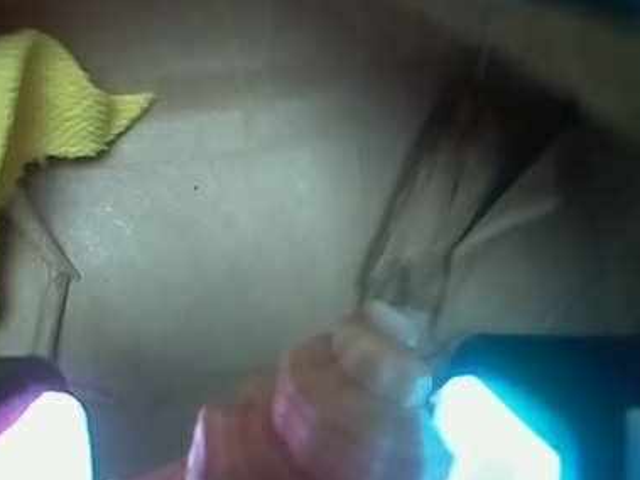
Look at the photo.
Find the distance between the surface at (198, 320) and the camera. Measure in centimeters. Close to 14.7 centimeters.
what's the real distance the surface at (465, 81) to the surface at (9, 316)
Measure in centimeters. 13.7 centimeters or so.
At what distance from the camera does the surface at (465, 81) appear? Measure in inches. I'd estimate 6.2 inches.
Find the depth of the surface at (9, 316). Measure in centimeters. Roughly 13.4 centimeters from the viewpoint.
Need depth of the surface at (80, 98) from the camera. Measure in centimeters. Roughly 13.1 centimeters.
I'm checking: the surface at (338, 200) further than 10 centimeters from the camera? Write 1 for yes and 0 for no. 1
